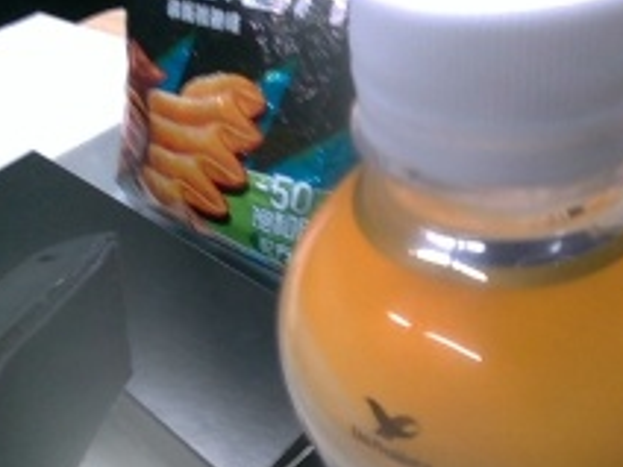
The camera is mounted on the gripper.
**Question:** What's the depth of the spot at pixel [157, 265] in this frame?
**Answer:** ~20.3cm.

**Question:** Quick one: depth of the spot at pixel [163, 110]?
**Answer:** ~24.5cm.

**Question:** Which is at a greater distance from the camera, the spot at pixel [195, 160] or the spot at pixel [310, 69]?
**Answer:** The spot at pixel [195, 160].

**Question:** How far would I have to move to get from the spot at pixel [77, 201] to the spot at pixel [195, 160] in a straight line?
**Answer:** ~4.5cm.

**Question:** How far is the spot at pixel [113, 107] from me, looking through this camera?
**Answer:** ~41.7cm.

